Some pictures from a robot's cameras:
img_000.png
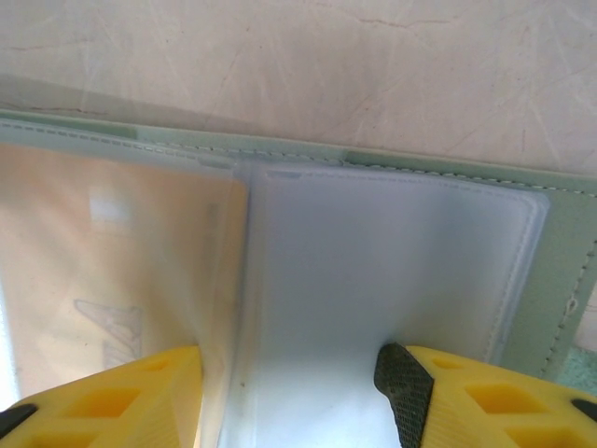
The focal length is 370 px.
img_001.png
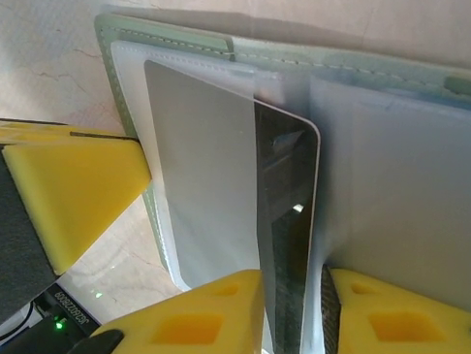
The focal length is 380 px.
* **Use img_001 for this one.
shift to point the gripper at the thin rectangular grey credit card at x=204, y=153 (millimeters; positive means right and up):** -24, 25
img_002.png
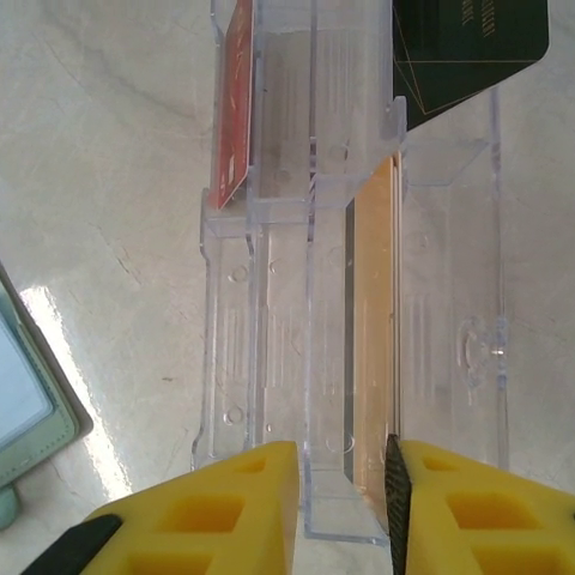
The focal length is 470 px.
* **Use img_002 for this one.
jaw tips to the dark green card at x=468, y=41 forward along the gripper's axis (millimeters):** 58
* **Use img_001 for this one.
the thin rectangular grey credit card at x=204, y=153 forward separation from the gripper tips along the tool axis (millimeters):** 24
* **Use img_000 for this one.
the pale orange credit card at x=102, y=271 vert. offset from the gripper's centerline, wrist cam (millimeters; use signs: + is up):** 24
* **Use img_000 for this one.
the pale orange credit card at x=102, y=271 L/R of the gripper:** left
